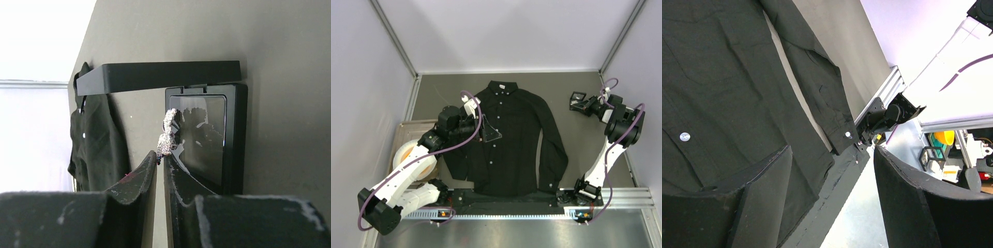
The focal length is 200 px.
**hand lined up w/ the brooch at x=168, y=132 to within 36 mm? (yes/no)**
Yes.

